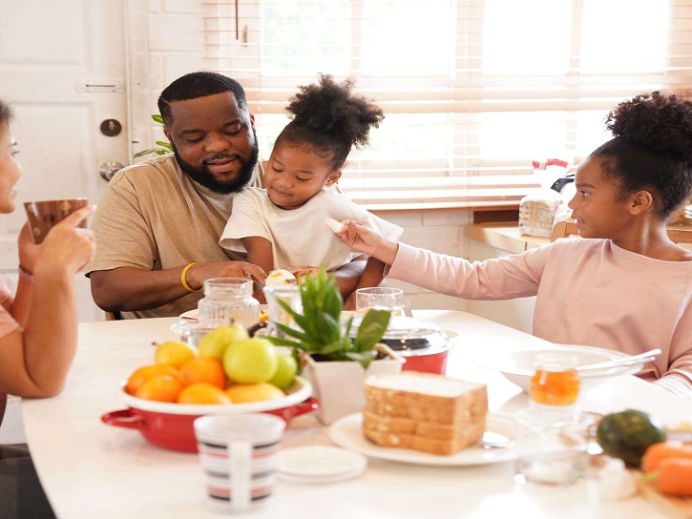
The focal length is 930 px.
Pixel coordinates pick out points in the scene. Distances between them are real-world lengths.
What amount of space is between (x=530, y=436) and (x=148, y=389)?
53cm

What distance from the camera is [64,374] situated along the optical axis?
1541mm

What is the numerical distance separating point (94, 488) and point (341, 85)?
1.72m

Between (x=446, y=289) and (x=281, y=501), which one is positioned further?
(x=446, y=289)

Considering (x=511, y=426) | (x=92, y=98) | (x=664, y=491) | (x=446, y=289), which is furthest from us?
(x=92, y=98)

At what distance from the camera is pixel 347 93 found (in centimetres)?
259

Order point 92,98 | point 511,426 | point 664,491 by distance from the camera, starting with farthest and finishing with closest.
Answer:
point 92,98 → point 511,426 → point 664,491

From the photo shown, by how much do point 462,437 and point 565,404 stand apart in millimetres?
168

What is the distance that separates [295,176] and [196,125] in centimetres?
31

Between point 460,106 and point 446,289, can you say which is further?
point 460,106

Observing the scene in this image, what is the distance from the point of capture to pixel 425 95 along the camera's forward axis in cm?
375

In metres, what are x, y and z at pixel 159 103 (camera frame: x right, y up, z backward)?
(-0.53, 0.44, -2.62)

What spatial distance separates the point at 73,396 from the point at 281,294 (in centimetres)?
39

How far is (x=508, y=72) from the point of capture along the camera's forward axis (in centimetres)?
386

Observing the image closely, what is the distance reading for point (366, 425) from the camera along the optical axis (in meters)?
1.26

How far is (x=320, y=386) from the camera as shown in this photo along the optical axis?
1.37 metres

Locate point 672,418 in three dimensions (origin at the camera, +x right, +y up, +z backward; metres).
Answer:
(0.50, -0.24, -1.44)

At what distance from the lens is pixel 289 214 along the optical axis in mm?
2510

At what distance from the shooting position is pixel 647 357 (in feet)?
4.84

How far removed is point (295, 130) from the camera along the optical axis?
251 centimetres

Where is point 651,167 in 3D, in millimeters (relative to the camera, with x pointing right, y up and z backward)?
(693, 209, -2131)

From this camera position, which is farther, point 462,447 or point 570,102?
point 570,102

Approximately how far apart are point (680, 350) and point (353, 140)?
3.45ft
